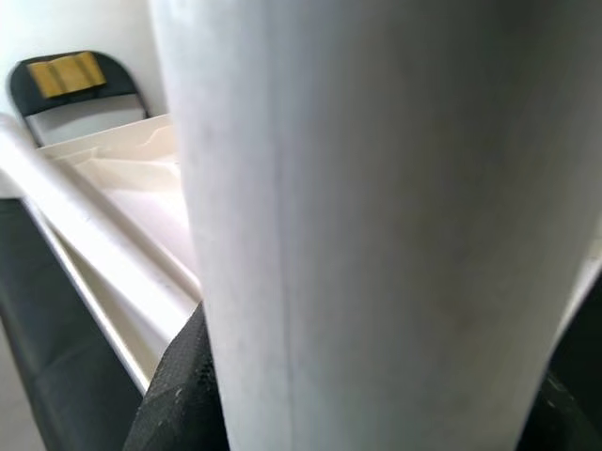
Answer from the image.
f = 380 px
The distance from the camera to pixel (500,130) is 0.043 metres.
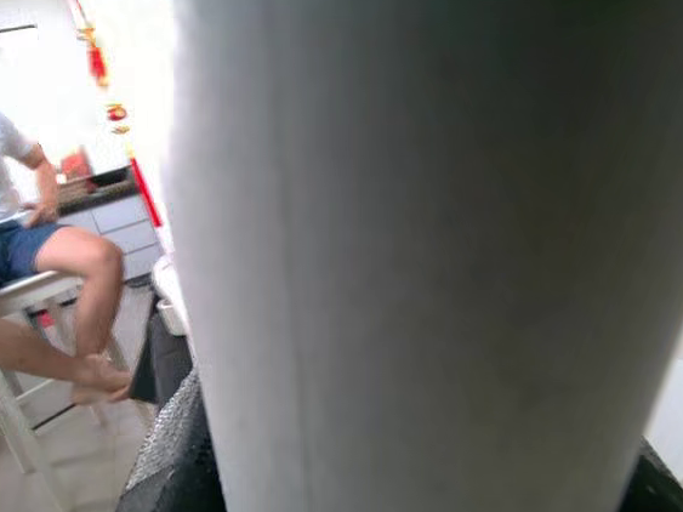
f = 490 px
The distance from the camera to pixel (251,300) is 0.052 metres.
